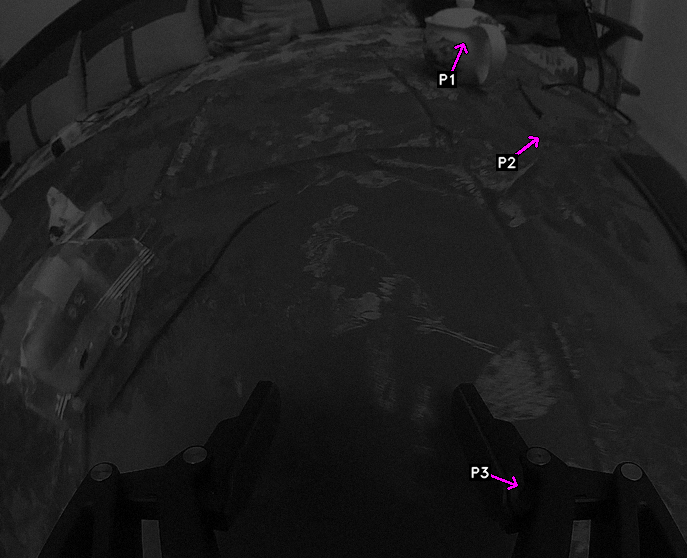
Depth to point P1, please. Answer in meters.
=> 0.268 m.
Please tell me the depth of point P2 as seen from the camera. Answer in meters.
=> 0.233 m.
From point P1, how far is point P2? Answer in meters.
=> 0.133 m.
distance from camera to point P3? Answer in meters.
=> 0.060 m.
